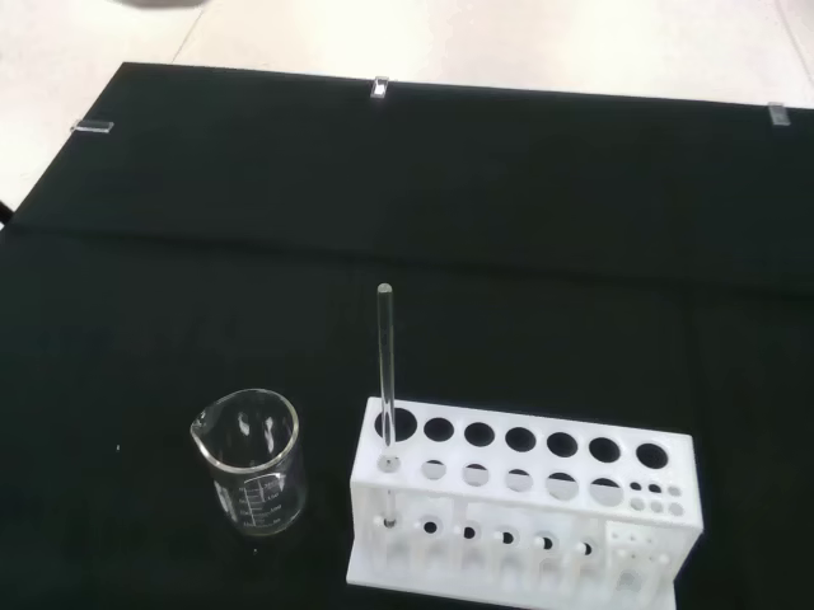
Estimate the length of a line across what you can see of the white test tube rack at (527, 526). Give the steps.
True size ≈ 22.6 cm
Edge pixels: (351, 490), (701, 532)
Size in the image = √((701 − 351)² + (532 − 490)²) = 353 px
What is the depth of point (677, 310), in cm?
74.2
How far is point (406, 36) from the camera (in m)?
2.520
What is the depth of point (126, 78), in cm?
102.0
